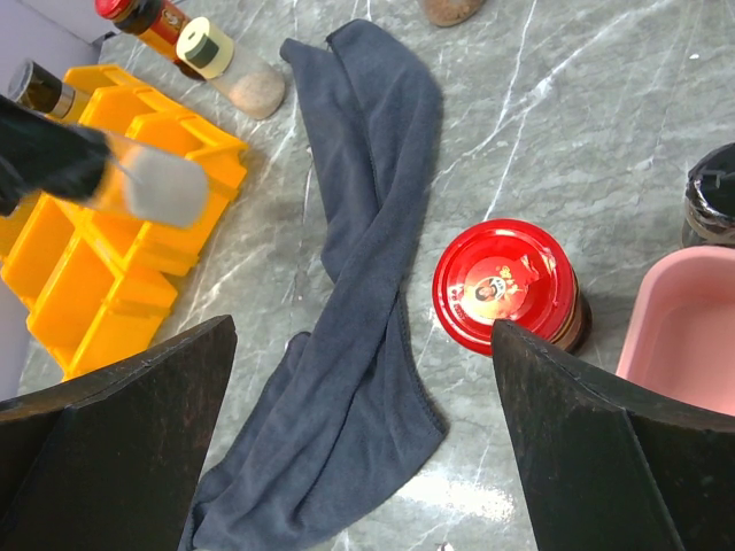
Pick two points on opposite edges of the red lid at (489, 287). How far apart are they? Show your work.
Actual size: about 6.4 cm
Edge pixels: (434, 303), (569, 266)
Size in pixels = sqrt((569 - 434)^2 + (303 - 266)^2) = 140 px
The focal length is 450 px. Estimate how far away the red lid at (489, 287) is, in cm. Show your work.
Distance = focal length * actual size / size in pixels = 450 * 6.4 / 140 = 20.6 cm
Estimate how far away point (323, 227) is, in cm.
44.5
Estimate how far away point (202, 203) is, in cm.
41.4
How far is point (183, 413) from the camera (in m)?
0.113
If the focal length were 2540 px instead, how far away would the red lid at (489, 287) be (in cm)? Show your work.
Distance = focal length * actual size / size in pixels = 2540 * 6.4 / 140 = 116.1 cm
